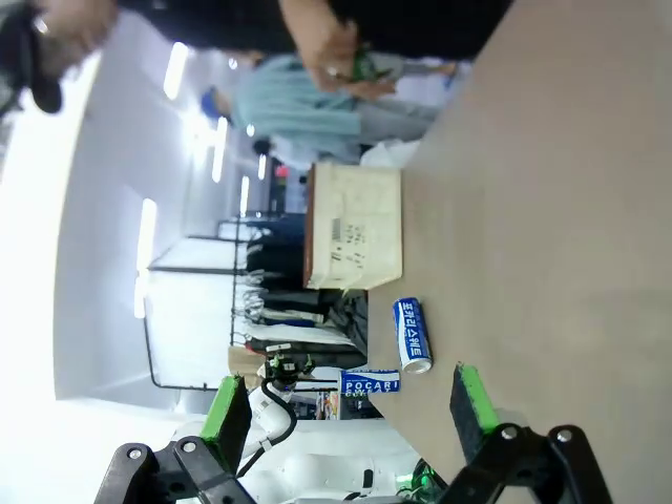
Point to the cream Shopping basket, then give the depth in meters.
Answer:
[353,226], 0.828 meters

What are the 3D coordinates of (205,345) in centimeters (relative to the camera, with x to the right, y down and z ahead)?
(-89.3, 58.6, 243.7)

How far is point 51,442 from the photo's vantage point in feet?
5.078

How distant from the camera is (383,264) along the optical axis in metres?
0.835

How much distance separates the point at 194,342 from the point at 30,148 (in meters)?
1.709

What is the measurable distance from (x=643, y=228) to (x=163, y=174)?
148.75 inches

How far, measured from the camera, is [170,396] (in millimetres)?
2850

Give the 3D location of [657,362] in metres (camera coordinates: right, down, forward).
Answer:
(0.211, 0.068, 0.184)

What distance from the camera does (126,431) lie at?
165.8 cm

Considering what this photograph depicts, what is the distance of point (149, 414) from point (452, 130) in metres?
2.008

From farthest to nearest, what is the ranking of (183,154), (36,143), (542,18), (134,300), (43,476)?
(183,154), (134,300), (36,143), (43,476), (542,18)

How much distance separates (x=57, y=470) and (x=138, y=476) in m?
2.320

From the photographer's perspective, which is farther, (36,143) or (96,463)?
(36,143)

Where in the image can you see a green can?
(362, 64)

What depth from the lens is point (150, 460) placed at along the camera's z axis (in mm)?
92

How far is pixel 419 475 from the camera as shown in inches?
33.87

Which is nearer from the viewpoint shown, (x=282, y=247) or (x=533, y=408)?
(x=533, y=408)

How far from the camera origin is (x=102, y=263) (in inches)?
96.74

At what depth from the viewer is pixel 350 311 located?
1.947 m
